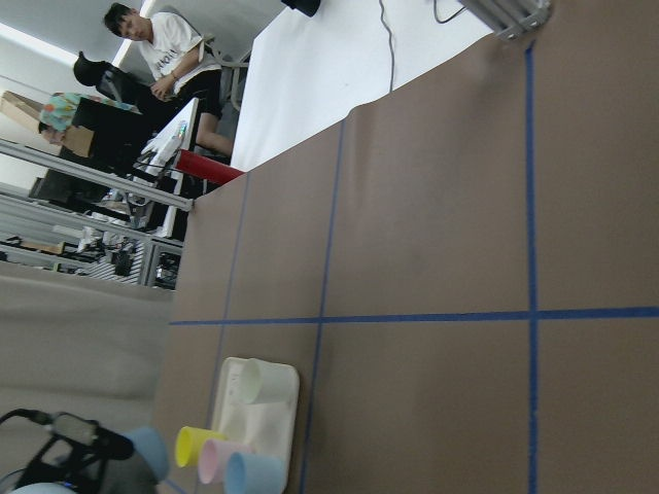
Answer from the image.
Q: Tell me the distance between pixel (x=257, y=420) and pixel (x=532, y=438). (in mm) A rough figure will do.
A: 573 mm
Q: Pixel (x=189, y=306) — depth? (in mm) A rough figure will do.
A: 1363 mm
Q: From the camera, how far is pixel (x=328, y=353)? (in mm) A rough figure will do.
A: 797 mm
